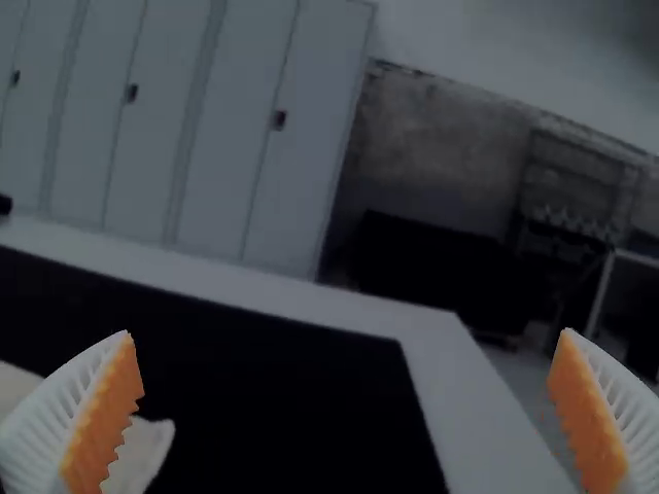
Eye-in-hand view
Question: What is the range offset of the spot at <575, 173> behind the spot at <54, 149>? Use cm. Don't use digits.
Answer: fifty-nine centimetres

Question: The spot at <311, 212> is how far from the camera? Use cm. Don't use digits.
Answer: three hundred fifty-two centimetres

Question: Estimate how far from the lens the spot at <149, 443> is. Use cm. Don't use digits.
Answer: forty-eight centimetres

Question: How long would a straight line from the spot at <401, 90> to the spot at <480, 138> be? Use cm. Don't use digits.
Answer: sixty-seven centimetres

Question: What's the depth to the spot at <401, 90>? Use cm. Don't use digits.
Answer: three hundred seventy-eight centimetres

